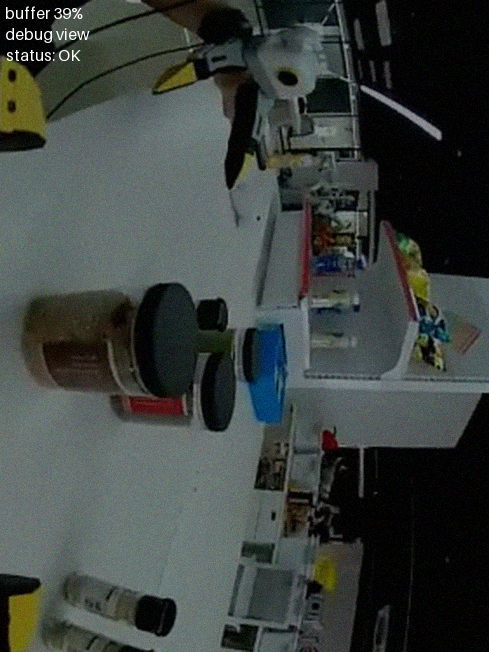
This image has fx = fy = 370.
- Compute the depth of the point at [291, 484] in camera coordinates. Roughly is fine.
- Approx. 257 cm
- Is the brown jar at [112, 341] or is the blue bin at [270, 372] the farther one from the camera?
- The blue bin
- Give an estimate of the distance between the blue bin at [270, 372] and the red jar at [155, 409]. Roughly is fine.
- Approx. 71 cm
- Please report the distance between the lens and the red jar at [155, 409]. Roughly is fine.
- Approx. 36 cm
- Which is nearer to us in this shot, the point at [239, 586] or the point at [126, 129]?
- The point at [126, 129]
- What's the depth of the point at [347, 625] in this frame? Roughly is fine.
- Approx. 518 cm
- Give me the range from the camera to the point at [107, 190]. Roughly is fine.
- Approx. 37 cm
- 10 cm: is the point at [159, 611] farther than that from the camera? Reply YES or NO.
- YES
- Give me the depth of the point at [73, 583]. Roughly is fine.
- Approx. 26 cm
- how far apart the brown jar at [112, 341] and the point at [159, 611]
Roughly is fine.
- Approx. 24 cm
